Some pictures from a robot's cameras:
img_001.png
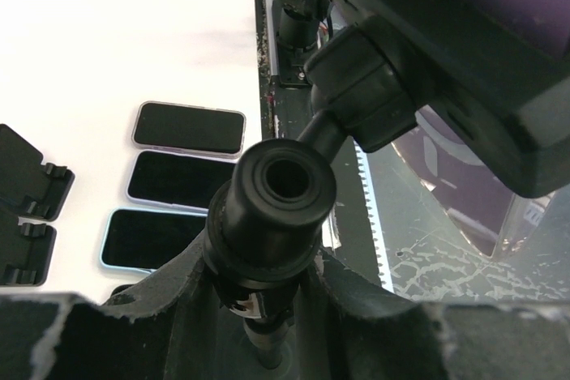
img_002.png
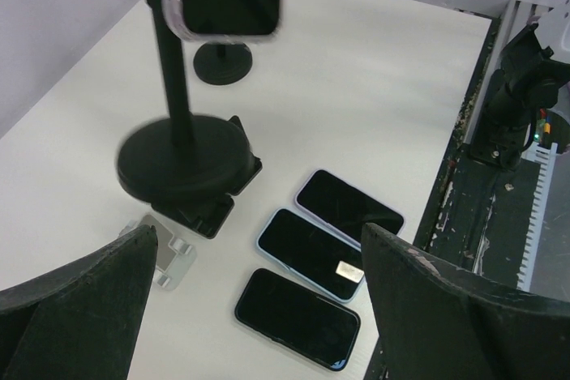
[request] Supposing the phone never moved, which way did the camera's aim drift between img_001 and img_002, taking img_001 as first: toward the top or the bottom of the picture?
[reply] the top
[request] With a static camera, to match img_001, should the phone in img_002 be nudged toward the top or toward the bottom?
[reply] toward the top
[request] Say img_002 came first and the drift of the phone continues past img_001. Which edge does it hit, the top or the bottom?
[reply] the top
